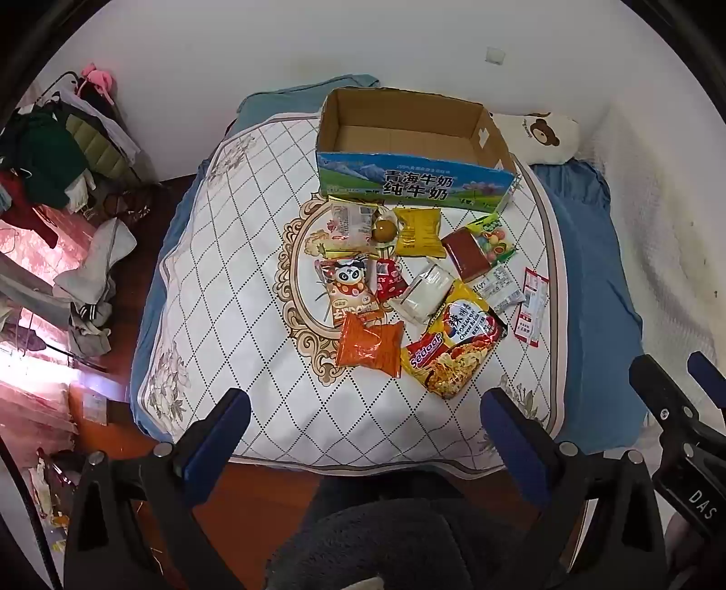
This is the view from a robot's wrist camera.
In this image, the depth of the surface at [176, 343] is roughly 0.330 m.
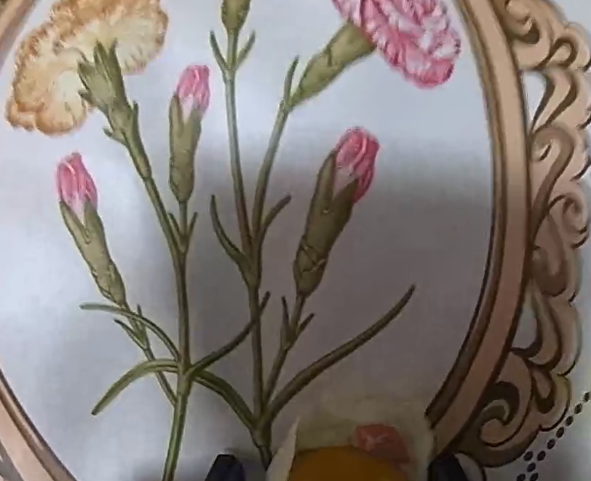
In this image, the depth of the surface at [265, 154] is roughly 0.101 m.
